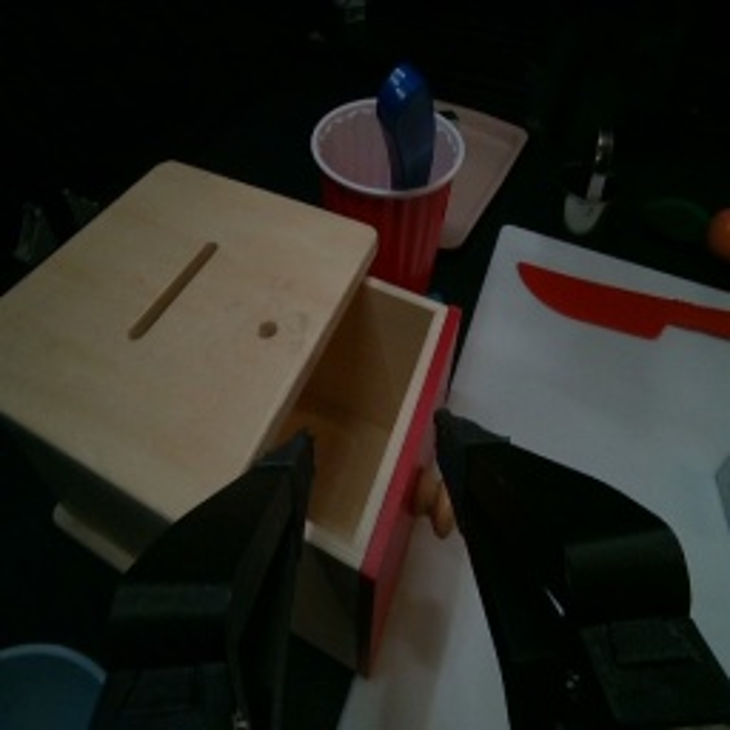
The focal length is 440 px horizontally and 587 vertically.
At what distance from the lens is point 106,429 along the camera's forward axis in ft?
0.53

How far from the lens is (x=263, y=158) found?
0.48m

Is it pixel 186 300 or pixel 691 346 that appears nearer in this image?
pixel 186 300

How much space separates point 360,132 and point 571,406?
0.656 ft

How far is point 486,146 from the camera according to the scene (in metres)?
0.48

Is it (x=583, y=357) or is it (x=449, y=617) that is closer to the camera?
(x=449, y=617)

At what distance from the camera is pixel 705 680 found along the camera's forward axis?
0.07 meters

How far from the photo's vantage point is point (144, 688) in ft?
0.22

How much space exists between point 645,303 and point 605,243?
0.07 m

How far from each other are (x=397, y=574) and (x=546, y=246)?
271mm

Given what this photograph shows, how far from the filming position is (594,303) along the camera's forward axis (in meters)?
0.34

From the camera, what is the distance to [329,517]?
248mm

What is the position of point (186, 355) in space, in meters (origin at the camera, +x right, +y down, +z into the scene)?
(-0.073, -0.005, 0.179)

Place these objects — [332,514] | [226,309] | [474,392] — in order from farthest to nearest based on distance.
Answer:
[474,392], [332,514], [226,309]

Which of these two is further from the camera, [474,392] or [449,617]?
[474,392]

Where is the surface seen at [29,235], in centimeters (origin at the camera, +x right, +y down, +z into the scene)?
(-28.6, -8.8, 37.1)

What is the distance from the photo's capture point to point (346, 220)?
227mm

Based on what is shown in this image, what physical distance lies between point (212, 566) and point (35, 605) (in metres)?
0.23

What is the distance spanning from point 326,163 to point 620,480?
232 millimetres

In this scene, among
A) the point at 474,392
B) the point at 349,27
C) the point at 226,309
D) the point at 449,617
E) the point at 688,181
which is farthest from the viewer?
the point at 349,27

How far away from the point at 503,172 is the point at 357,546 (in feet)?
1.24

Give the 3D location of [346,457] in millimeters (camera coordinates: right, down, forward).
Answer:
(-12, 39, 268)

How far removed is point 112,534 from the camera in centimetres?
22.5
